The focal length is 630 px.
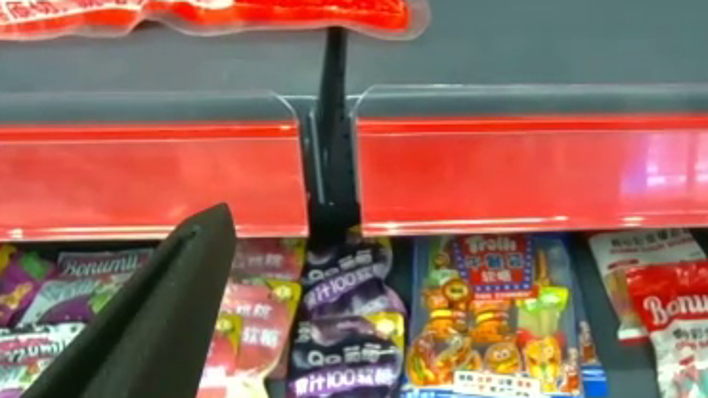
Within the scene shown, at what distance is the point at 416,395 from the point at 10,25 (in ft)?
1.067

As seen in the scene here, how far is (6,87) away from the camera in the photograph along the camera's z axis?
236 mm

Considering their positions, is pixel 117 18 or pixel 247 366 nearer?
pixel 117 18

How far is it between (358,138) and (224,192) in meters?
0.050

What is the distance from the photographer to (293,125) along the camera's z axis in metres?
0.211

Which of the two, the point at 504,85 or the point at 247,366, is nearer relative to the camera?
the point at 504,85

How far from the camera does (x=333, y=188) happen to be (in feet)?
0.729

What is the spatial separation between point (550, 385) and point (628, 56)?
0.275 metres

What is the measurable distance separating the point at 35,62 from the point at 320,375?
0.956 ft

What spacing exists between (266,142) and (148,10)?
7.3 cm

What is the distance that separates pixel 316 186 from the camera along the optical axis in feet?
0.719

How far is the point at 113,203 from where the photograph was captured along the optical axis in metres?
0.227

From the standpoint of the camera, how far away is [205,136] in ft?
0.700

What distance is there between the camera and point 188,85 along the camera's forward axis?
229 millimetres

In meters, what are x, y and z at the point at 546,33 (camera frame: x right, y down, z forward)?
(0.073, -0.063, 0.235)

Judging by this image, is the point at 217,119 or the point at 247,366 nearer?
the point at 217,119

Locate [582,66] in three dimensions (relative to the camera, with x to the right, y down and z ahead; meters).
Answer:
(0.082, -0.048, 0.221)

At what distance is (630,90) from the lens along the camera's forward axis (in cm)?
21.0

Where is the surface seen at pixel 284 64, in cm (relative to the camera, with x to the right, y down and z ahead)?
(-2.4, -4.7, 23.3)

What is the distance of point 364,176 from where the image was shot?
21.5 cm

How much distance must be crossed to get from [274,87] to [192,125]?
3.1cm
